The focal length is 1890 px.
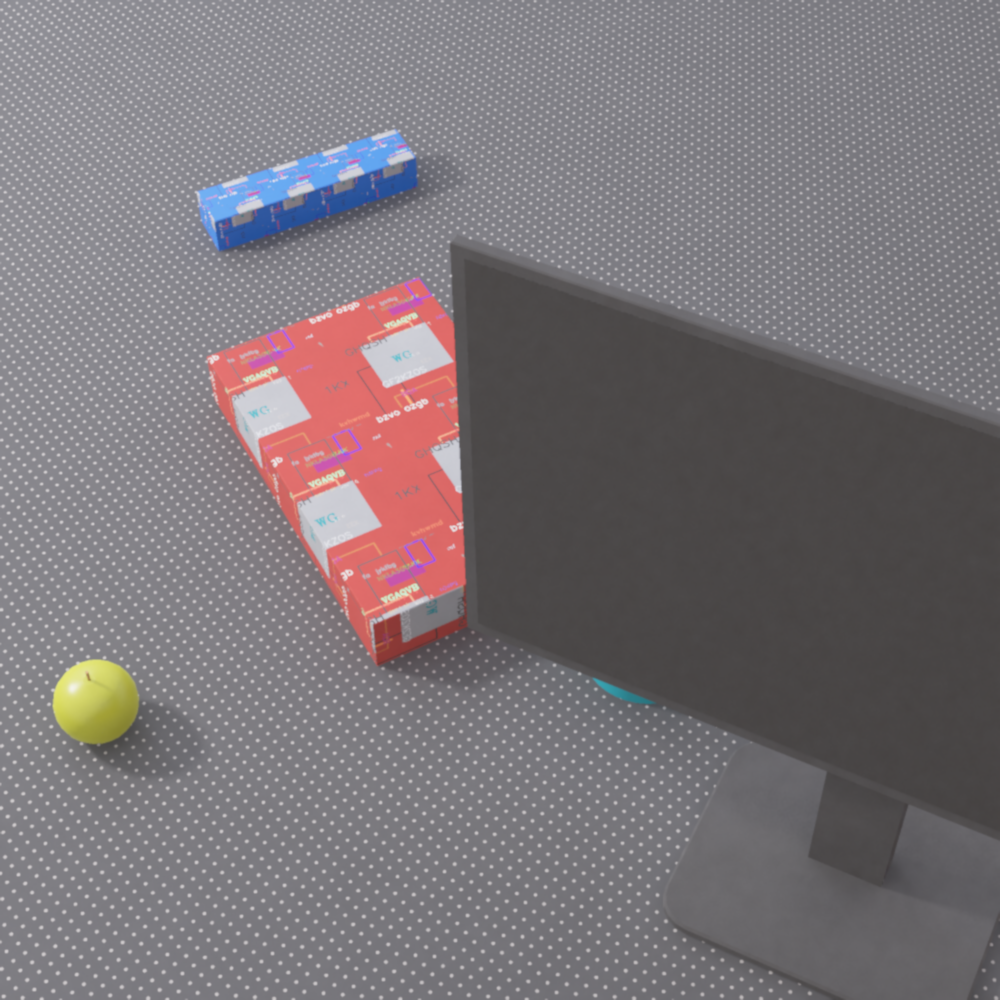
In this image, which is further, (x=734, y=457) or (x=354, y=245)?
(x=354, y=245)

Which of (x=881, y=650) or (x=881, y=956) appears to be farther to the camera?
(x=881, y=956)

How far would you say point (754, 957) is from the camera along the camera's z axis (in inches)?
51.56

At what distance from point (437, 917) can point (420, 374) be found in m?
0.48

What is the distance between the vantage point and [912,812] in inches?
54.35

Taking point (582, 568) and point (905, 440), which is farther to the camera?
point (582, 568)

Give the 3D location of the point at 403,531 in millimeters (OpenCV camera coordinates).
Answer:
(-76, 25, 1499)

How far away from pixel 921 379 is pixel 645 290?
0.871ft

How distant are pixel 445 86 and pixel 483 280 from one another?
0.94 metres

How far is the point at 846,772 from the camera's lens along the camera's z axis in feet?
4.08

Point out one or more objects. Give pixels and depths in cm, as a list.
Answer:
- box (363, 456): 155.1 cm

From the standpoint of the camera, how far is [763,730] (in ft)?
4.11

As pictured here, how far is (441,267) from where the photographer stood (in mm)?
1775

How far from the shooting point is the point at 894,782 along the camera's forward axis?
1.23 metres

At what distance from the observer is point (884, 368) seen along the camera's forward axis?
5.521 ft

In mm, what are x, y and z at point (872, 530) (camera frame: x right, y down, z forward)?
(209, 17, 1062)

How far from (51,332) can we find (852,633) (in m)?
0.89

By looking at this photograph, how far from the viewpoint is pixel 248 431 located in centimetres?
158.8
